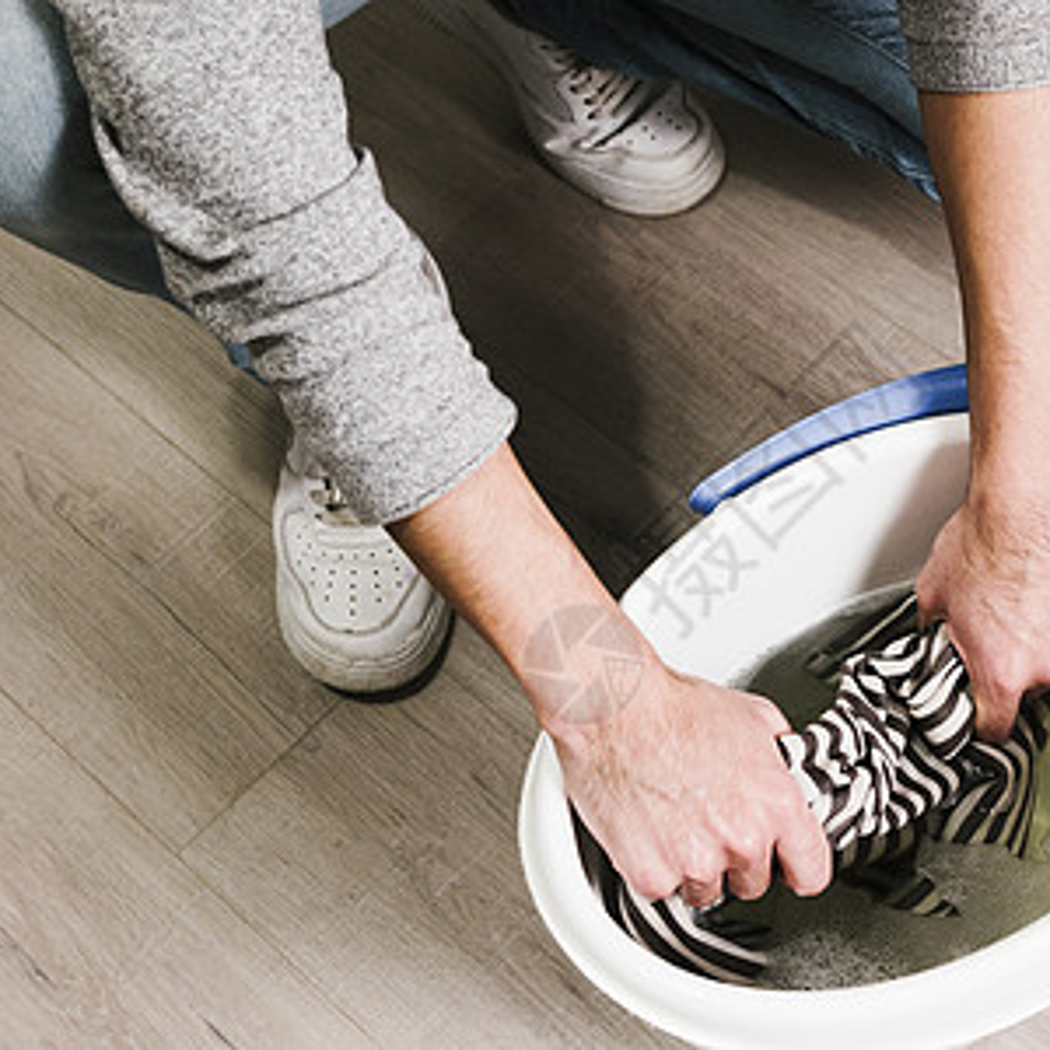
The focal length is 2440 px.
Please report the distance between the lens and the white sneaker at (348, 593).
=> Relative to the camera, the white sneaker at (348, 593) sits at a depth of 1.27 m.
